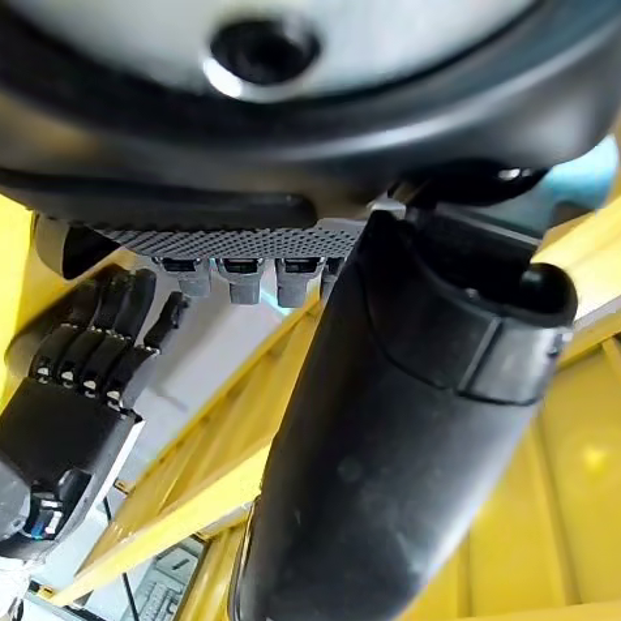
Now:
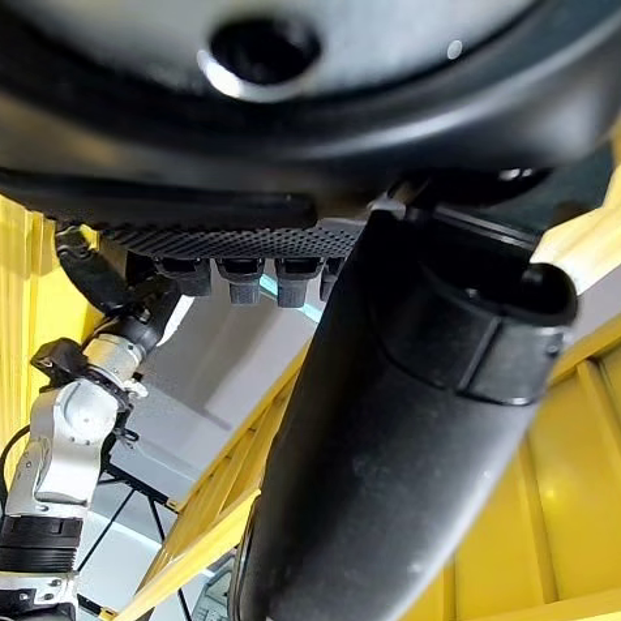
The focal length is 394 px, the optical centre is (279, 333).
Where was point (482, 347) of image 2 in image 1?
on the gripper
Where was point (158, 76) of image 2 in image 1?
on the gripper
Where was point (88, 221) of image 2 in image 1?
on the gripper
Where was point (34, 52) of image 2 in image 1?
on the gripper
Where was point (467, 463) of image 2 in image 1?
on the gripper
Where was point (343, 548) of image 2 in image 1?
on the gripper
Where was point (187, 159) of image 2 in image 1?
on the gripper
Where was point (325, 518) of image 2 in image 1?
on the gripper
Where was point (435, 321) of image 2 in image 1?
on the gripper
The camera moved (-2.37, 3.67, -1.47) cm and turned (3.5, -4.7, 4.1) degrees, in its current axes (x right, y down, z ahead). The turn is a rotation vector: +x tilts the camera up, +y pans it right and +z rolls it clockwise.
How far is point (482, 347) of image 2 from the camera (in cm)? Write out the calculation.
Match in image 1: it moves with the camera, so can't triangulate
Depth: about 5.4 cm
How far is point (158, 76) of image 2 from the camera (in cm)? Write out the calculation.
Match in image 1: it moves with the camera, so can't triangulate
Depth: about 4.4 cm
